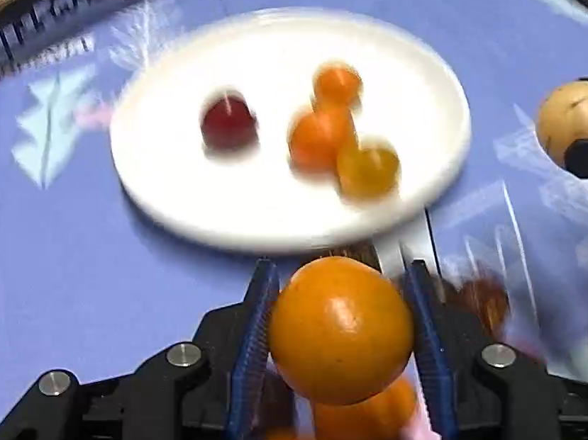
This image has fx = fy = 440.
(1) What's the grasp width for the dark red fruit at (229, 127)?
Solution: 36 mm
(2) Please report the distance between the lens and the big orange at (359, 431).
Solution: 149 mm
